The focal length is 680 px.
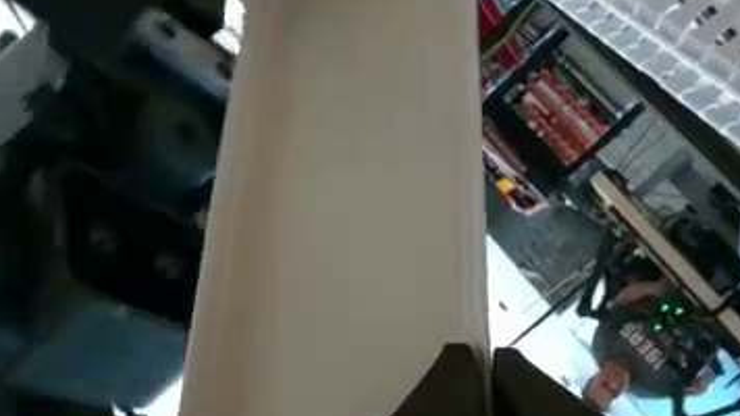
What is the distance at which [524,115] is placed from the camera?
124.56 inches

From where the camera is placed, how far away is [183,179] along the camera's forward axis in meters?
0.18

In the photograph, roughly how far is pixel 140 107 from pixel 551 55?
10.618 feet

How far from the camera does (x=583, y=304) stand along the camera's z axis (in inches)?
118.32

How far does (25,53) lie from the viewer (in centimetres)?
18.3

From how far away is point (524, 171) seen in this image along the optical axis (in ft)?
10.02

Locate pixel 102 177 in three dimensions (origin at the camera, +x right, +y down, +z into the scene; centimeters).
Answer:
(-6.4, -0.7, 16.9)

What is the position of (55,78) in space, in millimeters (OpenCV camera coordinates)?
(-75, -31, 171)

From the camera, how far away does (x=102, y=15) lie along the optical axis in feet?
0.49

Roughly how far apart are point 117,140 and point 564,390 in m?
0.13

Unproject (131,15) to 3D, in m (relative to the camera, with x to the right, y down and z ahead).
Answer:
(-0.051, -0.041, 0.152)

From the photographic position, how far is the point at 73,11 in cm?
14.8

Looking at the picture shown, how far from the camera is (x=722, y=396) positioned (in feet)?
8.58

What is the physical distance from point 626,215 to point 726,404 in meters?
0.97

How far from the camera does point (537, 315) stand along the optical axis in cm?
321.8
